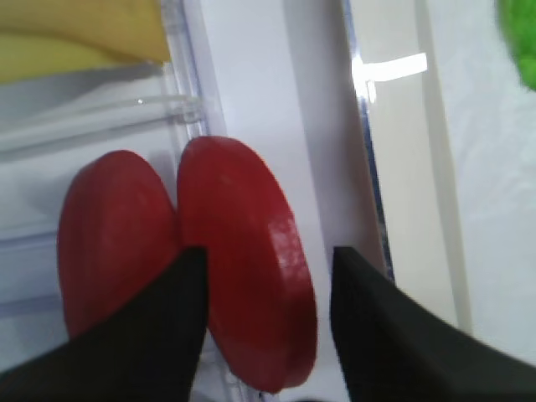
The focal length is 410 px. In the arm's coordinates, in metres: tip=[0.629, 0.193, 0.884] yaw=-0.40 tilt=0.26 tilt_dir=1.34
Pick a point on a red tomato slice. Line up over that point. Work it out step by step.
Red tomato slice: pixel (235, 213)
Going straight down, the gripper lands at: (272, 276)
Error right in the picture: about -0.009 m
Error up in the picture: about 0.021 m
Picture right, in the arm's axes = (cos(yaw), sin(yaw)) = (cos(-0.40), sin(-0.40)) = (0.921, -0.389)
Picture up, in the arm's axes = (-sin(yaw), cos(yaw)) = (0.389, 0.921)
Move = error right * picture right + error up * picture up = -0.009 * (0.921, -0.389) + 0.021 * (0.389, 0.921) = (0.000, 0.023) m
Goal = tip + move = (0.629, 0.193) + (0.000, 0.023) = (0.629, 0.216) m
Length of the move = sqrt(0.000^2 + 0.023^2) = 0.023 m
Lined up to begin with (within 0.02 m)? 0.023 >= 0.02, so no
